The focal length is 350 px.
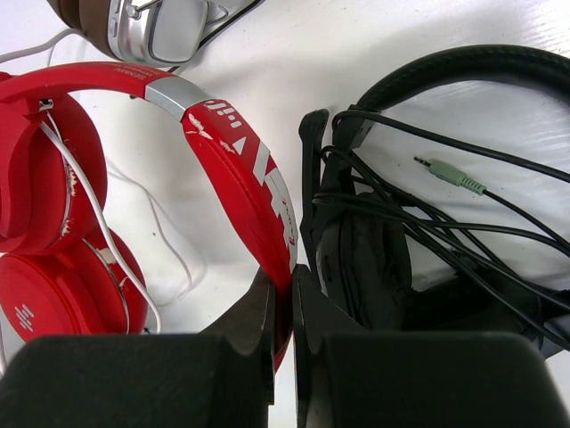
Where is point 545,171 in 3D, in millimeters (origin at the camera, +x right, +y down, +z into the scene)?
(106, -19, 144)

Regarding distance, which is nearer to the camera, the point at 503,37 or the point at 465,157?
the point at 503,37

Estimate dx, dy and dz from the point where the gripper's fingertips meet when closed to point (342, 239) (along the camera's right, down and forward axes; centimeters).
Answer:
(3.0, -1.0, 3.7)

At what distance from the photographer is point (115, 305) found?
0.635ft

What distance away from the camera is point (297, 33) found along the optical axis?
0.220 meters

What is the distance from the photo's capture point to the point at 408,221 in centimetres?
17.7

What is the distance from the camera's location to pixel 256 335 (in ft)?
0.248

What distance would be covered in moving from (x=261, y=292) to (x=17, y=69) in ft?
1.442

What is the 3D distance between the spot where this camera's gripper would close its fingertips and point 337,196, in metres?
0.059

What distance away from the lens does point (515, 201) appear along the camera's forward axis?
0.642 feet

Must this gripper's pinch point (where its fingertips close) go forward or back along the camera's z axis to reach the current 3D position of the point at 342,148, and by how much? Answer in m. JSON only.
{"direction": "forward", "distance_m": 0.043}

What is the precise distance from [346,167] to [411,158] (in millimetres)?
44

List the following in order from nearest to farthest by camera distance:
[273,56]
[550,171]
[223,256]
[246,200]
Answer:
[246,200] → [550,171] → [273,56] → [223,256]

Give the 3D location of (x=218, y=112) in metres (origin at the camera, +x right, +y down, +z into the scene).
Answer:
(-0.023, -0.033, 0.111)

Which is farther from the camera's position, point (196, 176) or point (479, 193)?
point (196, 176)

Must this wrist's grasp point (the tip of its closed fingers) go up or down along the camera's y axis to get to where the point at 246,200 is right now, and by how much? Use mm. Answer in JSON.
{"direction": "up", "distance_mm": 27}

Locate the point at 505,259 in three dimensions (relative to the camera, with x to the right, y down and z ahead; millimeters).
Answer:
(129, 25, 209)

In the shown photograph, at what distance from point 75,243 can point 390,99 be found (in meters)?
0.180

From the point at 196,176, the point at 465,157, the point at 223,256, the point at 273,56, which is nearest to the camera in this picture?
the point at 465,157

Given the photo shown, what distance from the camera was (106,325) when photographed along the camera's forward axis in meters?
0.192

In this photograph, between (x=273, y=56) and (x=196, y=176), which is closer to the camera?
(x=273, y=56)

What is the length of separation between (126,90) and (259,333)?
0.085 metres

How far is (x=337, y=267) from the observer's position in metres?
0.186

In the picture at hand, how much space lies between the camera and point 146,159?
0.332m

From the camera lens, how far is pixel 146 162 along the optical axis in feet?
1.096

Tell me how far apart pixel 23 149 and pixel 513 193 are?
238 mm

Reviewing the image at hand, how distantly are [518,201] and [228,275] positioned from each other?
0.244 meters
